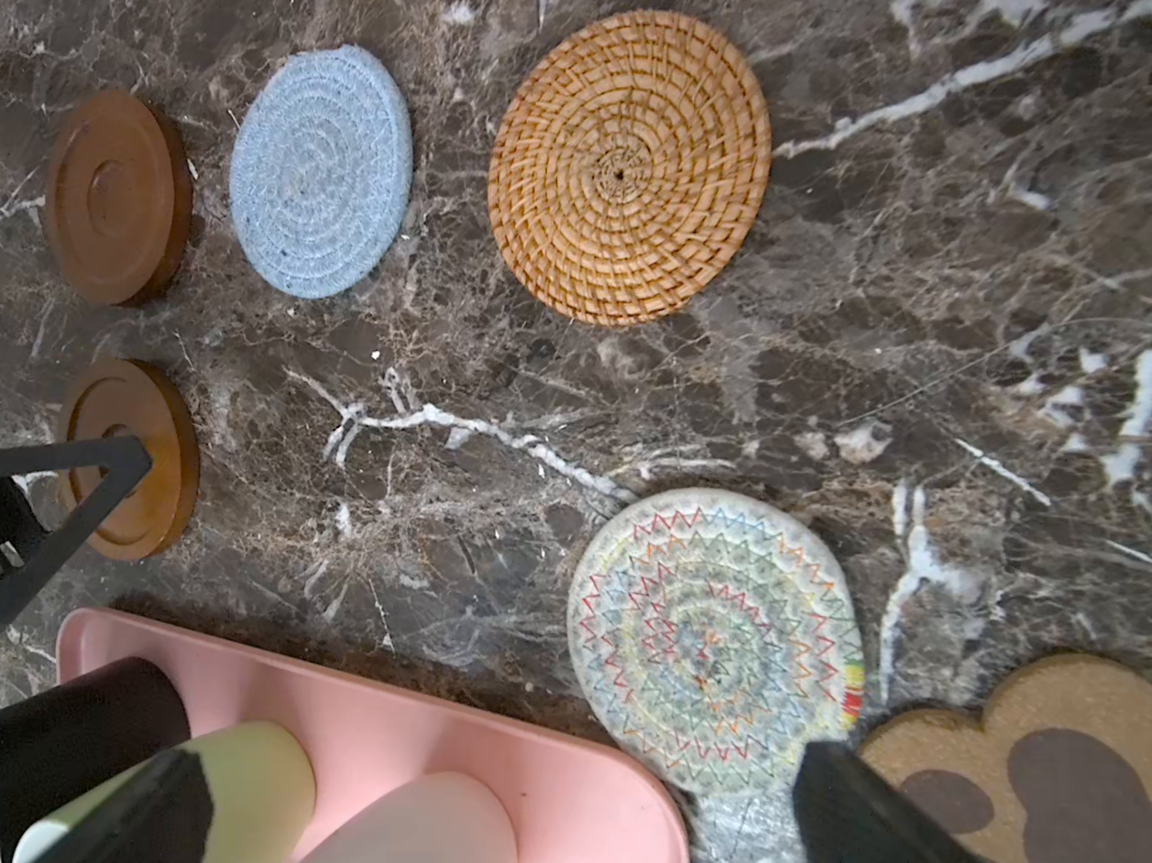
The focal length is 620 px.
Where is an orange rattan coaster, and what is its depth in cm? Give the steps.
Location: (634, 141)
Endpoints: (513, 99), (746, 232)
Size in pixels = √((746 − 513)² + (232 − 99)²) = 268 px
Physical size ≈ 10.5 cm
Distance = focal length × physical size / size in pixels = 620 × 10.5 / 268 = 24.3 cm
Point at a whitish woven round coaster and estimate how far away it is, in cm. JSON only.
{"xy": [323, 145], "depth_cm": 28.6}
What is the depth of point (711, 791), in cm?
22.9
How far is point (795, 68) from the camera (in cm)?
21.2
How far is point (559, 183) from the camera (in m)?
0.243
